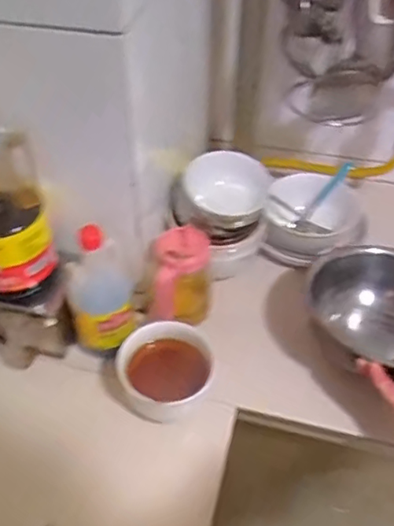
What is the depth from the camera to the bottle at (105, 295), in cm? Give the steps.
Opposite edges: (83, 225), (114, 349)
Real size across the view: about 16.8 cm
Size in the image = sqrt((114 - 83)^2 + (349 - 225)^2) = 128 px
Focal length: about 560 px
Depth = focal length * real size / size in the image = 560 * 16.8 / 128 = 73.5 cm
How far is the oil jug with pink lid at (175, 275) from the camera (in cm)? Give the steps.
Opposite edges: (186, 224), (178, 321)
Real size across the view: about 13.7 cm
Size in the image = sqrt((186 - 178)^2 + (321 - 224)^2) = 97 px
Depth = focal length * real size / size in the image = 560 * 13.7 / 97 = 79.1 cm
